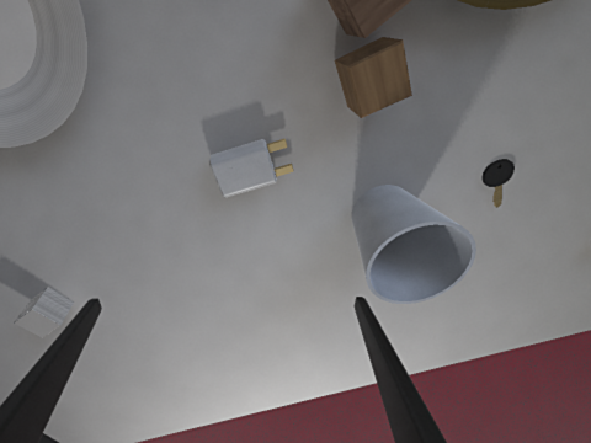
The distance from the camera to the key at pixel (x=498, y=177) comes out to 0.31 metres.
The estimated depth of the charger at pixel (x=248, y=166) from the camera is 0.25 metres.
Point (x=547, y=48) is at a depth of 0.25 metres.
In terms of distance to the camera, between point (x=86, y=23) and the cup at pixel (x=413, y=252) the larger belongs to the cup at pixel (x=413, y=252).
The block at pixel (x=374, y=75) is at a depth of 0.21 metres.
